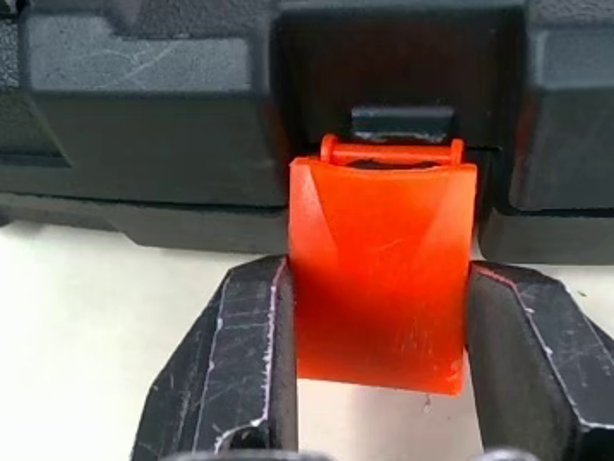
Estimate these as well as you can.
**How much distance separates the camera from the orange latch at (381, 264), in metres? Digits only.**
0.100

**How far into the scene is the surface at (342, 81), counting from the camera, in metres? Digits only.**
0.104

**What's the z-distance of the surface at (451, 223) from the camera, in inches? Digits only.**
3.9

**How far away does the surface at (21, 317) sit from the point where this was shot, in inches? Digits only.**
6.0

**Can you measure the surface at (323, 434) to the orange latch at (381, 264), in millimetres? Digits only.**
44

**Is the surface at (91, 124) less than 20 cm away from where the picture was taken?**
Yes.

